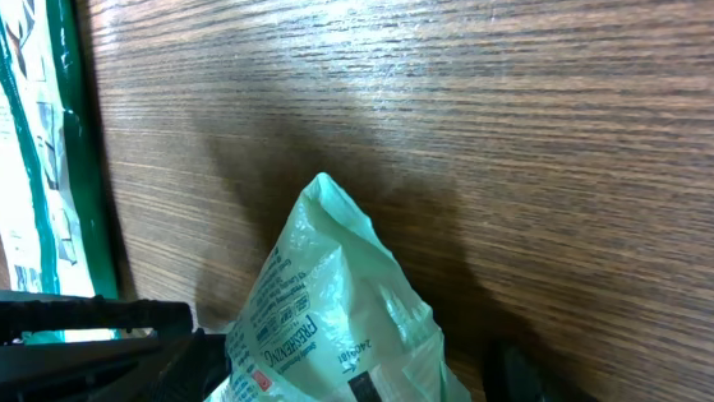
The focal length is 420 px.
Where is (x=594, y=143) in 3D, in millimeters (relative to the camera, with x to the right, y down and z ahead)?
(44, -11, 77)

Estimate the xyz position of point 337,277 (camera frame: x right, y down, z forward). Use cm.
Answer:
(-0.4, 1.5, 8.4)

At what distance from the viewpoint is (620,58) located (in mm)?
72

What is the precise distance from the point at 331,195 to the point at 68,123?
0.154m

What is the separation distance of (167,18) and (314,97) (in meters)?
0.070

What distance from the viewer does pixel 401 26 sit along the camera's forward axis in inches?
3.67

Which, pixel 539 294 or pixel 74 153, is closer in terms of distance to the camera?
pixel 539 294

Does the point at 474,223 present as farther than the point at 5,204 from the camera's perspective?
No

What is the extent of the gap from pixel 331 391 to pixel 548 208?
0.057m

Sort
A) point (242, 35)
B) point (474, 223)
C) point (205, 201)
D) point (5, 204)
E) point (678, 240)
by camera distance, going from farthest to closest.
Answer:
point (5, 204) → point (205, 201) → point (242, 35) → point (474, 223) → point (678, 240)

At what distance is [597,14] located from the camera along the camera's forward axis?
0.072m

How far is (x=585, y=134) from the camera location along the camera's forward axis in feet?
0.254

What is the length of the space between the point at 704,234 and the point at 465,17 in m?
0.058

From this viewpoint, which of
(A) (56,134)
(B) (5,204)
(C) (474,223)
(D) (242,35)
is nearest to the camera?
(C) (474,223)

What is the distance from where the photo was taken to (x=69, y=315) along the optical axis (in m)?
0.138

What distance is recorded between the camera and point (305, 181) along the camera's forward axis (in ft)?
0.392

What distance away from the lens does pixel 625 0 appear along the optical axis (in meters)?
0.070

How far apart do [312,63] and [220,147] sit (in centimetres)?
4.9

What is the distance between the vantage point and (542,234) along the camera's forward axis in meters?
0.086

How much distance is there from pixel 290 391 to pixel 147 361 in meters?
0.031

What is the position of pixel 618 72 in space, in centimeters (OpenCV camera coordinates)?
(4.5, -2.2, 7.2)

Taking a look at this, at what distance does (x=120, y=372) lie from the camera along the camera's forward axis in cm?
11.1
